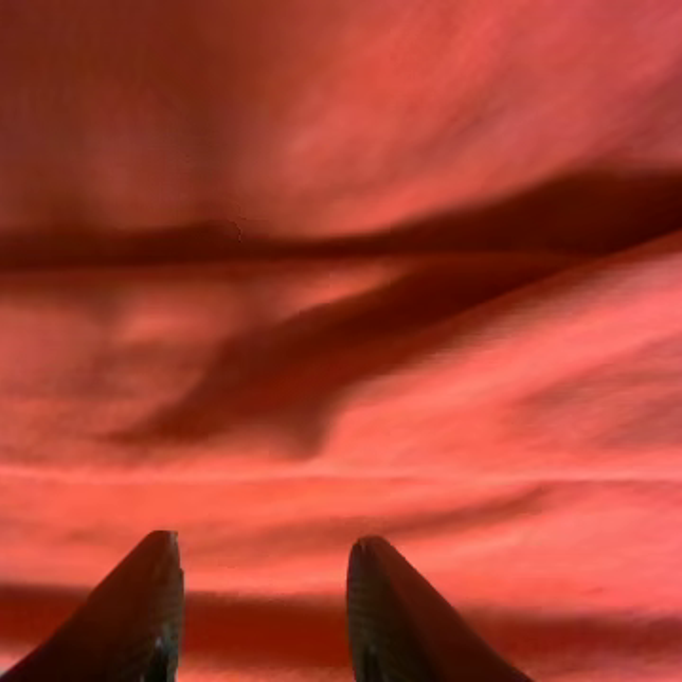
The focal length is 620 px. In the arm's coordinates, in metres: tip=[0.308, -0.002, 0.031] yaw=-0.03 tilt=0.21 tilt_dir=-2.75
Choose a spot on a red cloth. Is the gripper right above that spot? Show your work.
Red cloth: pixel (485, 340)
Where the gripper would land: (300, 414)
Error right in the image: about 0.033 m
Error up in the image: about 0.021 m
Image right, in the arm's axes = (cos(yaw), sin(yaw)) = (cos(-0.03), sin(-0.03)) = (1.000, -0.030)
Image up, in the arm's axes = (-sin(yaw), cos(yaw)) = (0.030, 1.000)
Move = error right * image right + error up * image up = 0.033 * (1.000, -0.030) + 0.021 * (0.030, 1.000) = (0.034, 0.020) m
Target = tip + move = (0.308, -0.002) + (0.034, 0.020) = (0.342, 0.018) m
Length of the move = sqrt(0.034^2 + 0.020^2) = 0.039 m
Lined up (within 0.02 m)? 0.039 >= 0.02, so no
